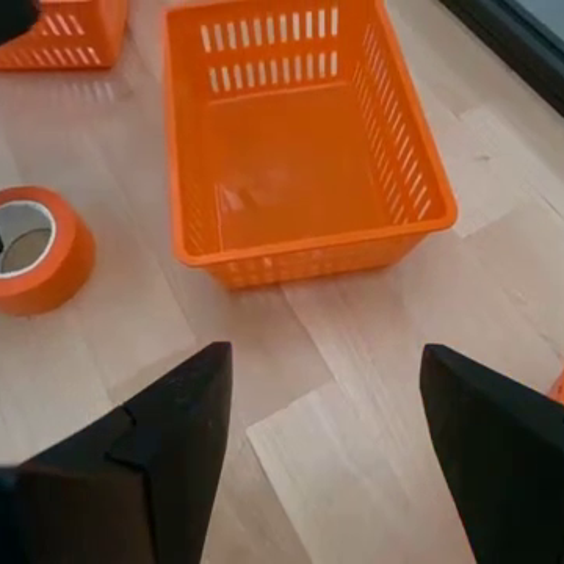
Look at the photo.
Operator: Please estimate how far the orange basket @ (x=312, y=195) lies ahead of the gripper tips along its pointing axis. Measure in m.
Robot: Approximately 0.177 meters.
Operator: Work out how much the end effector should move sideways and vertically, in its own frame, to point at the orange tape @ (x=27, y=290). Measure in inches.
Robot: Left 5.1 inches and down 1.2 inches.
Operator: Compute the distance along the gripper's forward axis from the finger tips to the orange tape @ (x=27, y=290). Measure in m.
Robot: Approximately 0.120 meters.
